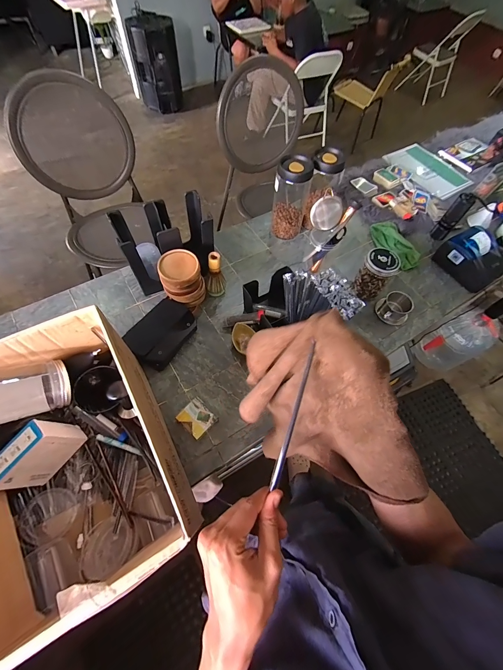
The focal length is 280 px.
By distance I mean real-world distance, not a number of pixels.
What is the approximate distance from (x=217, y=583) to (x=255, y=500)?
75 mm

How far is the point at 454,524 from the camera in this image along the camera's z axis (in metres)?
0.386

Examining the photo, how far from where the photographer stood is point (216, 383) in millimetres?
701

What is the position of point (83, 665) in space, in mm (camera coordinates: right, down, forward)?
(-641, 1261, 1069)

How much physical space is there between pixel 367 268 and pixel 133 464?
747mm

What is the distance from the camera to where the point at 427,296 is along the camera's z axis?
35.13 inches

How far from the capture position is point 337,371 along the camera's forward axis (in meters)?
0.311

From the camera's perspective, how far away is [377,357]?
313 mm

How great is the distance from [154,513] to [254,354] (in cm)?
37.1

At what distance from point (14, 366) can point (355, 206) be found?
0.851m

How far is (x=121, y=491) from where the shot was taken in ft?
1.752

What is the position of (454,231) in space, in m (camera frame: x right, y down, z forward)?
(0.763, -0.388, 1.050)

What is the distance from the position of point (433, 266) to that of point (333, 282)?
56.0cm

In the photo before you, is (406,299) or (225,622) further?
(406,299)

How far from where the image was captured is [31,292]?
1.964 m

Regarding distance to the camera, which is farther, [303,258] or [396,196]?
[396,196]

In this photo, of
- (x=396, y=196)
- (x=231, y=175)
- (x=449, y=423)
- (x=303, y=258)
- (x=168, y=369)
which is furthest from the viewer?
(x=449, y=423)

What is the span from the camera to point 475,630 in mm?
223

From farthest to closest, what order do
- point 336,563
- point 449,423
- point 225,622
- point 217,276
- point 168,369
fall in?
point 449,423
point 217,276
point 168,369
point 336,563
point 225,622

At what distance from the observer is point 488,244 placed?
860mm

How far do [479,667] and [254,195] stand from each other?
151.0 centimetres

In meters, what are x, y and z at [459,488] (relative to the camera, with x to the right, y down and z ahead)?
(1.166, 0.859, 1.566)

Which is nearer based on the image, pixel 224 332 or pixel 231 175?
pixel 224 332
